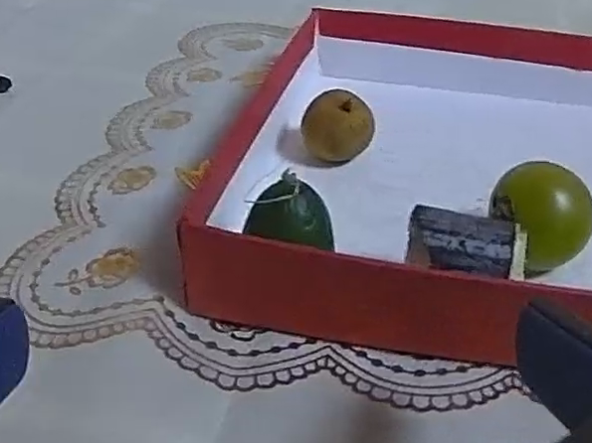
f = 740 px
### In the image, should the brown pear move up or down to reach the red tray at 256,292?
Down

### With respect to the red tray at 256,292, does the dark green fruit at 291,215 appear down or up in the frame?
Up

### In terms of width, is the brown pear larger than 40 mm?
No

